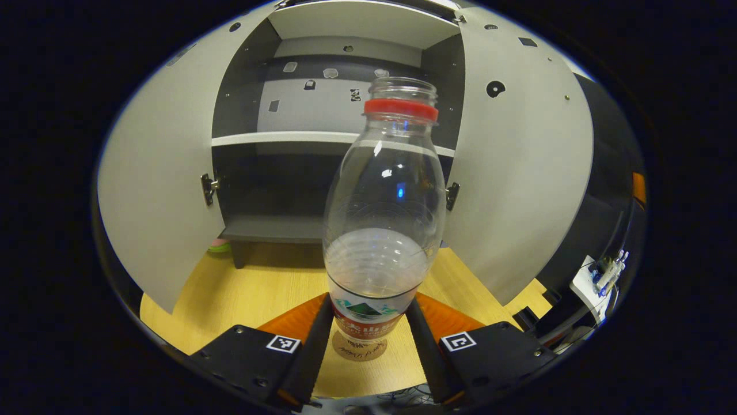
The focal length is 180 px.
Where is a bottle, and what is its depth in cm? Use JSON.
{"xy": [384, 209], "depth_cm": 7.0}
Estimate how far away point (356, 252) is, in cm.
7.7
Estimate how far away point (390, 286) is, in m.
0.079
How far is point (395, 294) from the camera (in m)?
0.081
